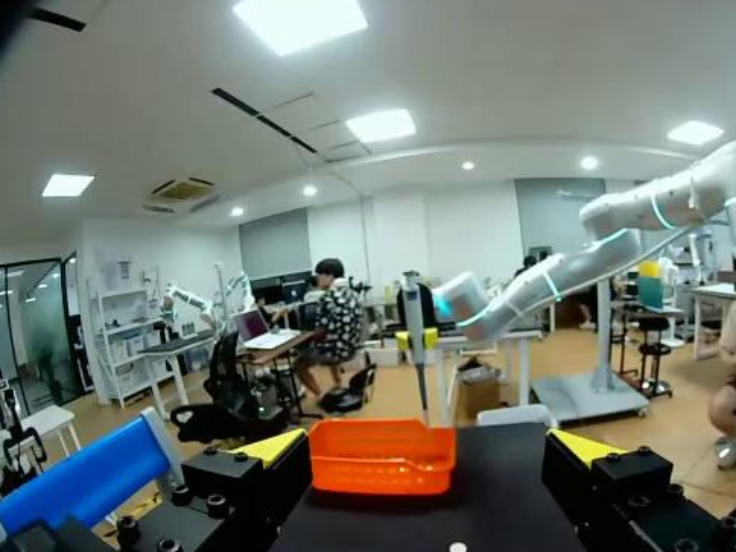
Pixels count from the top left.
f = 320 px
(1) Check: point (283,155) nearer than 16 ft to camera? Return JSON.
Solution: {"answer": true}
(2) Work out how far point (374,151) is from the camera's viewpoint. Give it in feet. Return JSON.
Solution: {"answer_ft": 12.6}
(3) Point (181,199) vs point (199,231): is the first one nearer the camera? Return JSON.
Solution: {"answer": true}
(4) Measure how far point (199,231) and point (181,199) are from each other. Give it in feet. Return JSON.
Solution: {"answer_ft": 4.9}
